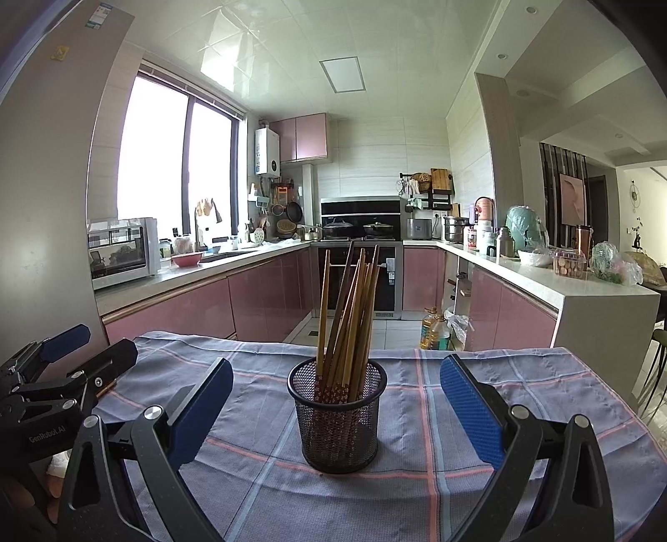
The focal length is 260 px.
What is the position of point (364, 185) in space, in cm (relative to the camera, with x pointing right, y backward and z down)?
(34.6, -282.3, -121.2)

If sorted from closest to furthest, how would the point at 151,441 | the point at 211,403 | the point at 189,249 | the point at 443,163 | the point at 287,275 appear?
the point at 151,441
the point at 211,403
the point at 189,249
the point at 287,275
the point at 443,163

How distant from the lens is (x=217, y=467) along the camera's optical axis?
7.97 inches

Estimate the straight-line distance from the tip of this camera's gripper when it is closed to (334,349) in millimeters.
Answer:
133

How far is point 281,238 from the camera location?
2922 millimetres

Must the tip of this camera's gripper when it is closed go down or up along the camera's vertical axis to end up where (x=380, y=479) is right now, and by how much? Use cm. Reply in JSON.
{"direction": "down", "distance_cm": 14.7}

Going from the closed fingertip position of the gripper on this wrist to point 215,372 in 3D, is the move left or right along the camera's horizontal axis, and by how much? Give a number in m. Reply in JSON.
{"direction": "left", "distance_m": 0.050}

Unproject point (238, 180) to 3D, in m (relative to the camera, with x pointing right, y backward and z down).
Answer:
(-0.988, -2.331, -1.112)

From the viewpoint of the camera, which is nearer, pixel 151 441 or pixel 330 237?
pixel 151 441

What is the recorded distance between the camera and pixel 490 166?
1.450 m

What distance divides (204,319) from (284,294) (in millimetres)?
1008

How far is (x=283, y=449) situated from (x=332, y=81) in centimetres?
253.7

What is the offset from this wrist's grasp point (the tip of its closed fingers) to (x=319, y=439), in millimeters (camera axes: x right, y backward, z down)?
(-15, -72, 98)

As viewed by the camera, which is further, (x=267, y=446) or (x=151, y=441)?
(x=267, y=446)

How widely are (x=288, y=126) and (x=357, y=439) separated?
3.170 metres

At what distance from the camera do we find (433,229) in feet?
8.417

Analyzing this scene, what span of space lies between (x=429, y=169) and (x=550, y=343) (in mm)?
2676

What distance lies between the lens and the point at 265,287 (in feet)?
5.503

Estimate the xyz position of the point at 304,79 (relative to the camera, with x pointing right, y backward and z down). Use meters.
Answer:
(-0.269, -1.692, -1.842)

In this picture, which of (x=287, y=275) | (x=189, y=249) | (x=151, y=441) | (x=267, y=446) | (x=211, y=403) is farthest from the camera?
(x=287, y=275)

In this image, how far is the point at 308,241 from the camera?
2.716m

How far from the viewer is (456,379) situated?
0.096 meters

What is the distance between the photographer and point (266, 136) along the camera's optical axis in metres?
2.317

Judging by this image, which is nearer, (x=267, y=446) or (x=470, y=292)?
(x=267, y=446)

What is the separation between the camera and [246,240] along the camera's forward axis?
2393 mm

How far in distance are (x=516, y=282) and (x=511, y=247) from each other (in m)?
0.560

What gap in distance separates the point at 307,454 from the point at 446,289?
210.5cm
